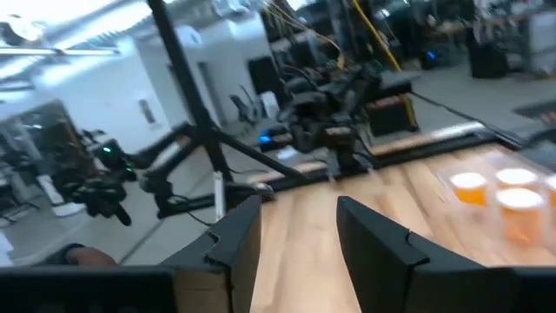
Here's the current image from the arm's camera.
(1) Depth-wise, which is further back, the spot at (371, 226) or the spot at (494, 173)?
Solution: The spot at (494, 173).
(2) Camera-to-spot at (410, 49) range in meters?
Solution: 4.520 m.
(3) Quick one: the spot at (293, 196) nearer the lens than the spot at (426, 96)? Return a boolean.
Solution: True
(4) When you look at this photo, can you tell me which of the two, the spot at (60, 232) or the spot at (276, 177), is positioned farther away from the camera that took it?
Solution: The spot at (60, 232).
